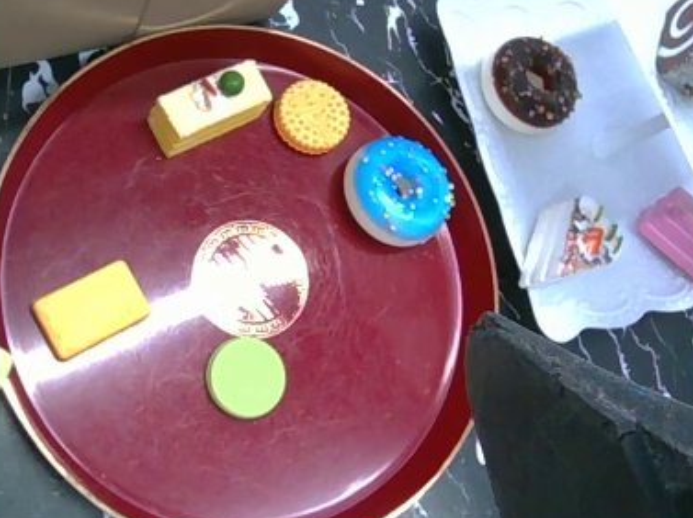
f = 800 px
If this photo were flipped horizontally, which side of the chocolate doughnut at column 532, row 76 would the green disc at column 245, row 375 appear on, right or left?

Right.

From which side of the photo should a sideways-moving cover start so that the blue doughnut at column 401, row 186 stays visible longer than the green disc, left or right?

Left.

If someone who confuses left with right were asked to point at the object on the right here, which would they point at, the chocolate doughnut at column 532, row 76 or the blue doughnut at column 401, row 186?

The blue doughnut.

